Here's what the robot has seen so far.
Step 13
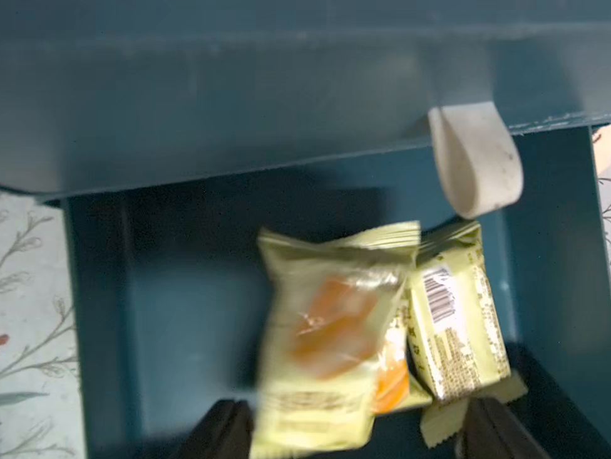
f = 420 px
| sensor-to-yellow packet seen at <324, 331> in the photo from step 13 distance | 0.165 meters |
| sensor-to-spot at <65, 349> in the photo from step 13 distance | 0.249 meters |
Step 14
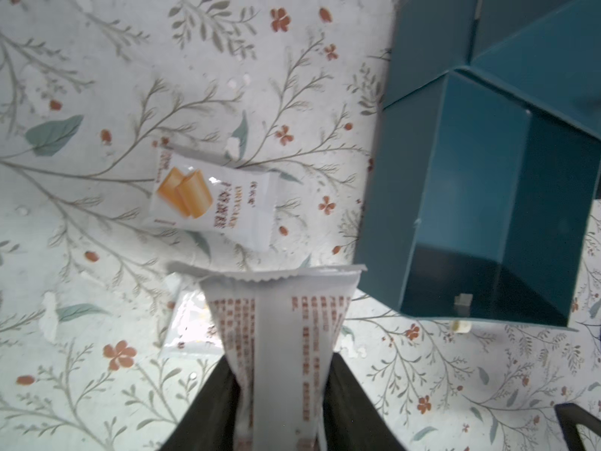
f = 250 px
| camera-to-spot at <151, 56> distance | 0.157 meters |
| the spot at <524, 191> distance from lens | 0.273 meters |
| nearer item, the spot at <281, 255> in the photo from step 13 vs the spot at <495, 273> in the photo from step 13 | the spot at <281, 255> in the photo from step 13 |
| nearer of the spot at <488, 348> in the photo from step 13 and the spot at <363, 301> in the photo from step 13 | the spot at <363, 301> in the photo from step 13 |
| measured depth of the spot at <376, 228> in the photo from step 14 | 0.197 meters |
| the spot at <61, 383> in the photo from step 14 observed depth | 0.148 meters |
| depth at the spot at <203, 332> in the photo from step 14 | 0.163 meters |
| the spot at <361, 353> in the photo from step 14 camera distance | 0.222 meters |
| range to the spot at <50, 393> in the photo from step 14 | 0.146 meters |
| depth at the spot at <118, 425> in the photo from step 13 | 0.177 meters |
